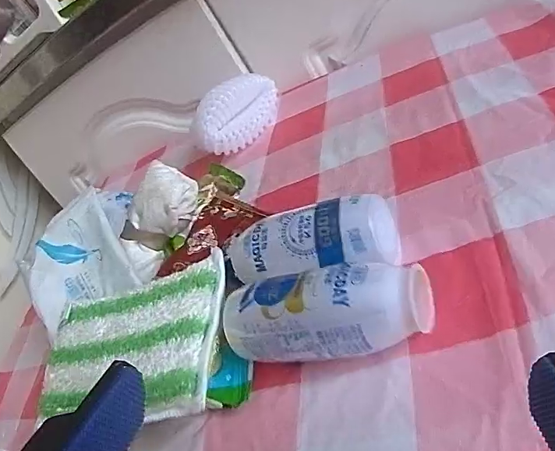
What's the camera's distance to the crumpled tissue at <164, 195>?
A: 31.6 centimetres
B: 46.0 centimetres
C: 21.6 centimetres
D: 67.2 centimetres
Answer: A
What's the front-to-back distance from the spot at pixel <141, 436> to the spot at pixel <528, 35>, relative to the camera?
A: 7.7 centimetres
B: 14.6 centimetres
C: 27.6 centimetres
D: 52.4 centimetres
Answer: A
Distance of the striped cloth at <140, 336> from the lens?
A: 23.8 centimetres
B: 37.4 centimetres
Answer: A
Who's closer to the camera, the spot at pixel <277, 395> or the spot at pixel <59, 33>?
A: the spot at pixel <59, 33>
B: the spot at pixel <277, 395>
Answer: B
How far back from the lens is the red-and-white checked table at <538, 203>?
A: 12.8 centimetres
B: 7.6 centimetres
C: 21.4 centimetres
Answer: C
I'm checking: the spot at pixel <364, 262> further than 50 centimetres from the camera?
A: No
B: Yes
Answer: A
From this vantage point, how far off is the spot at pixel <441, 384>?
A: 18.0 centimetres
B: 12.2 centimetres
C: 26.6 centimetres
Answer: A
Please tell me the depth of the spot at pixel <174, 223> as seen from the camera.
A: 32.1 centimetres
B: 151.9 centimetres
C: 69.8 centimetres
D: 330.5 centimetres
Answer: A
